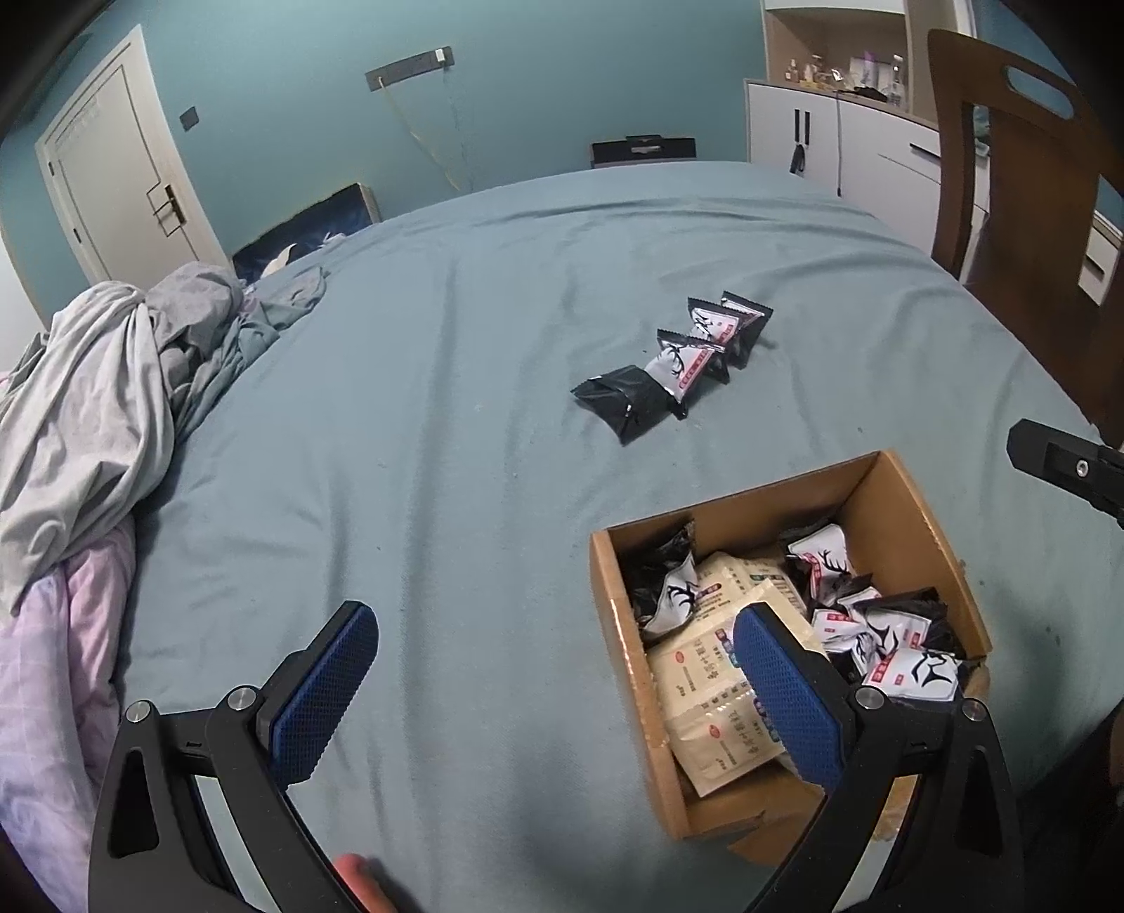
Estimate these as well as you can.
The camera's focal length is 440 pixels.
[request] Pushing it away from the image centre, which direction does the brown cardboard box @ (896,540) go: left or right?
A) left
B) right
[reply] B
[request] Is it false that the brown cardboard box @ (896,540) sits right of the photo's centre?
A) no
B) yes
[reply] A
